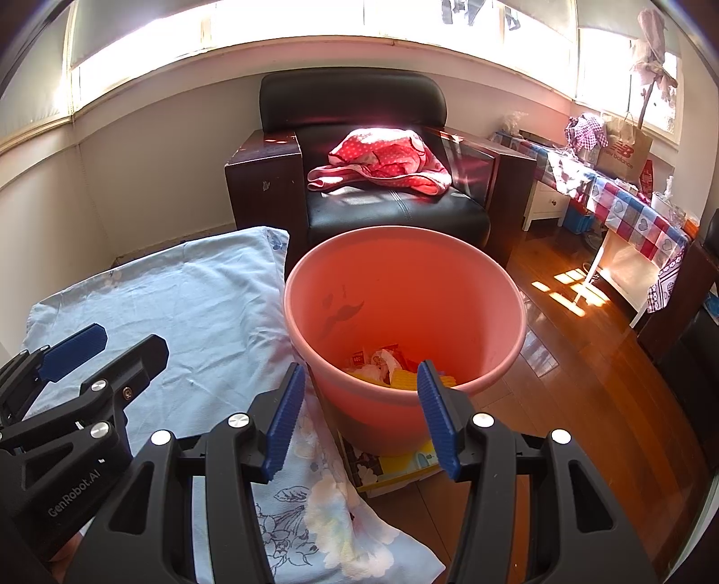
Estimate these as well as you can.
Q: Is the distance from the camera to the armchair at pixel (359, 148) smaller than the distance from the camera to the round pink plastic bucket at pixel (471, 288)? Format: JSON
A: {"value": false}
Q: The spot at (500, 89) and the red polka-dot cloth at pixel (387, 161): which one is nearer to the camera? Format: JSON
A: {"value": "red polka-dot cloth at pixel (387, 161)"}
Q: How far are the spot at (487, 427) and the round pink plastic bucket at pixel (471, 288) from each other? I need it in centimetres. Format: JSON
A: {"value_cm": 25.3}
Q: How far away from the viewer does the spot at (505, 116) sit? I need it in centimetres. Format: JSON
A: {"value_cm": 128.7}
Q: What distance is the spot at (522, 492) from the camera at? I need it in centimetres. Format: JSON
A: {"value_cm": 46.8}
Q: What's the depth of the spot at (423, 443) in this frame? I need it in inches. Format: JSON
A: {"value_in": 12.6}
